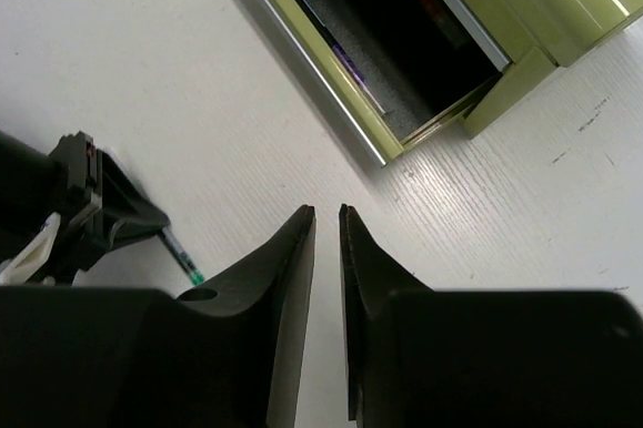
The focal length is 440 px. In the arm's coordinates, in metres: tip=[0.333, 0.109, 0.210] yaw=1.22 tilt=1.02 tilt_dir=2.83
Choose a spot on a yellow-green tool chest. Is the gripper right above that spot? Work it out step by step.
Yellow-green tool chest: at (428, 7)
Where the gripper would land: (356, 223)
Gap right in the picture ~ 0.056 m
Gap up in the picture ~ 0.162 m
Picture right, in the arm's axes = (cos(yaw), sin(yaw)) = (cos(1.22), sin(1.22)) = (0.344, 0.939)
Picture up, in the arm's axes = (-sin(yaw), cos(yaw)) = (-0.939, 0.344)
Move = gap right * picture right + gap up * picture up = 0.056 * (0.344, 0.939) + 0.162 * (-0.939, 0.344) = (-0.133, 0.108) m
Goal = tip + move = (0.333, 0.109) + (-0.133, 0.108) = (0.200, 0.217) m
Length of the move = sqrt((-0.133)**2 + 0.108**2) = 0.171 m
Lined up (within 0.02 m)? 0.171 >= 0.02, so no
